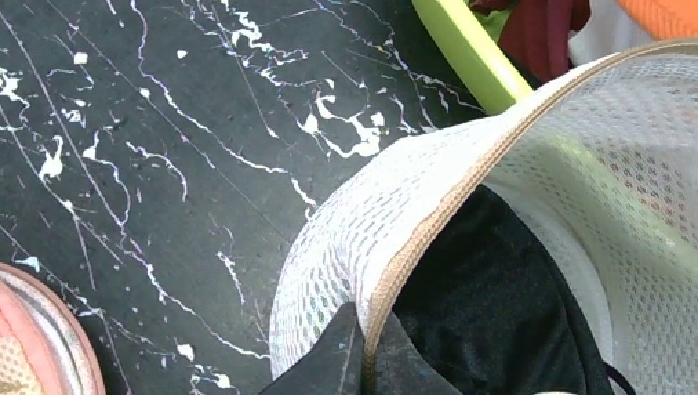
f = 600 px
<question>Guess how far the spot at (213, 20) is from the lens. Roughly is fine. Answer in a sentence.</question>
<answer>From where the picture was taken, the spot at (213, 20) is about 31 centimeters away.</answer>
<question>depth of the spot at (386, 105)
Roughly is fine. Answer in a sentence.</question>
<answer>The scene depth at the spot at (386, 105) is 31 centimeters.</answer>
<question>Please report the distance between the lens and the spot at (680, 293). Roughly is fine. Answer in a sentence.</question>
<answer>Seen from the camera, the spot at (680, 293) lies at a depth of 21 centimeters.</answer>
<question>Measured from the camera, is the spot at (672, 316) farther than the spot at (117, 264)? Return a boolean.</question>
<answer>false</answer>
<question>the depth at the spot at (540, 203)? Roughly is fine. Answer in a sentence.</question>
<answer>In this image, the depth of the spot at (540, 203) is roughly 25 centimeters.</answer>
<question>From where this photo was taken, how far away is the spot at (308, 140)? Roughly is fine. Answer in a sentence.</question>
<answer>The spot at (308, 140) appears at a camera distance of 30 centimeters.</answer>
